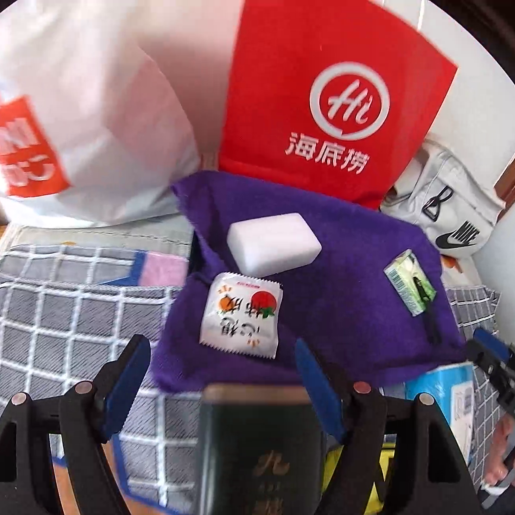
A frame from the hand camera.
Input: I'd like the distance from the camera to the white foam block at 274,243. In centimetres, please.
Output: 21.5 centimetres
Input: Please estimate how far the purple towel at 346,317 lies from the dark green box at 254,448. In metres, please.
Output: 0.164 metres
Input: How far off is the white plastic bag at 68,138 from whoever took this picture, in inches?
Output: 4.5 inches
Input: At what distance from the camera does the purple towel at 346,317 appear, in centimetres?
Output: 22.2 centimetres
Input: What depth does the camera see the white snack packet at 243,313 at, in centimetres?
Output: 18.9 centimetres
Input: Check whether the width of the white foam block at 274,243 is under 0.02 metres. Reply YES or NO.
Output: NO
